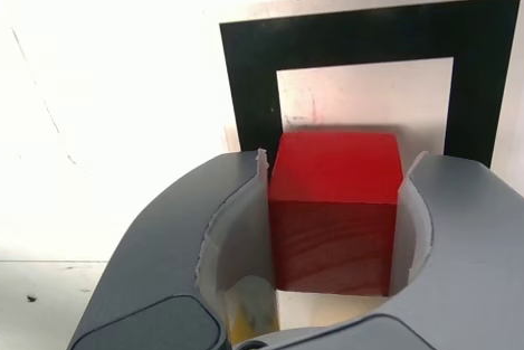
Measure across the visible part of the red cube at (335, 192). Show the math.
Physical size ≈ 5.5 cm
Opposite edges: (329, 293), (339, 130)
Size in pixels = √((339 − 329)² + (293 − 130)²) = 163 px
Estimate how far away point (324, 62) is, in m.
0.154
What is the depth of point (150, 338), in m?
0.070
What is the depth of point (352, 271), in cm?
12.9
